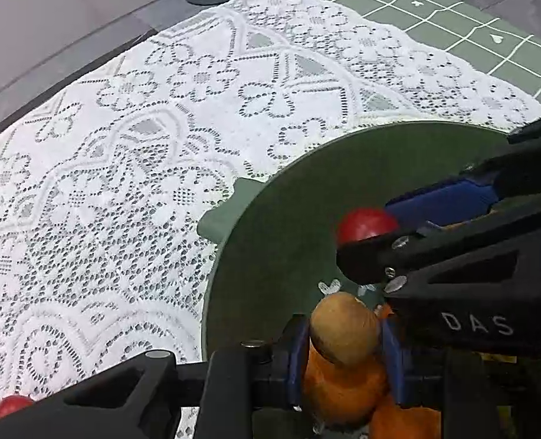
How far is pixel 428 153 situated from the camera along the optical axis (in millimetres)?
208

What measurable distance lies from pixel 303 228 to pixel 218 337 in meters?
0.07

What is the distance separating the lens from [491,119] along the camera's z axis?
31.1cm

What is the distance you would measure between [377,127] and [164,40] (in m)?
0.32

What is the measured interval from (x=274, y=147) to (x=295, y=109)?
0.145 ft

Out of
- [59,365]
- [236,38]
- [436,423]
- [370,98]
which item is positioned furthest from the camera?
[236,38]

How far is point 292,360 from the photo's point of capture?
11.3 cm

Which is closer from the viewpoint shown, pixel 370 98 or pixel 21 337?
pixel 21 337

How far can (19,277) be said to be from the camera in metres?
0.28

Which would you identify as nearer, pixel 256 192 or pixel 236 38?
pixel 256 192

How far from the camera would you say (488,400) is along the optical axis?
0.229 feet

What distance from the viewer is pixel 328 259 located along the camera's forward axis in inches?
9.08

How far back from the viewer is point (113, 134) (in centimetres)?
34.4

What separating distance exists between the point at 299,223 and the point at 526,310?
13.8 centimetres

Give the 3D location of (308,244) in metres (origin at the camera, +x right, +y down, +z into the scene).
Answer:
(0.018, 0.012, 0.214)

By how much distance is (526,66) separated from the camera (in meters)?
0.35

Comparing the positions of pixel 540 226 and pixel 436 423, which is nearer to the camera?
pixel 540 226

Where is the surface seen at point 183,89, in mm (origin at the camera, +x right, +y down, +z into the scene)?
(-80, -114, 373)

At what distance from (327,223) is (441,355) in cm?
12.0

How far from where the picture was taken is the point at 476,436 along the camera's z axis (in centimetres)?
6.0

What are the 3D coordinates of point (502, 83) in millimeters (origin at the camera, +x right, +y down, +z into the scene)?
(202, -123, 338)

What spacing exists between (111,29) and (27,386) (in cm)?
138.9

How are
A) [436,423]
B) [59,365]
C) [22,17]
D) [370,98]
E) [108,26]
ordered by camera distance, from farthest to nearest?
1. [108,26]
2. [22,17]
3. [370,98]
4. [59,365]
5. [436,423]
